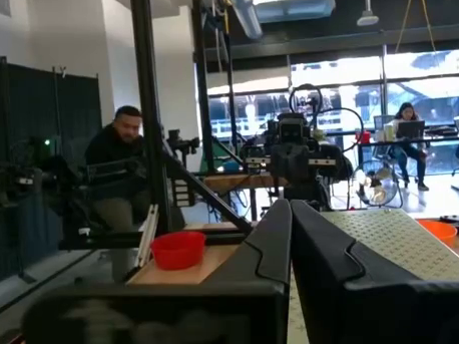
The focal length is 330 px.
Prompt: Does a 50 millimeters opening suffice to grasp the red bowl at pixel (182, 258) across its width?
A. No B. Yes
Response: A. No

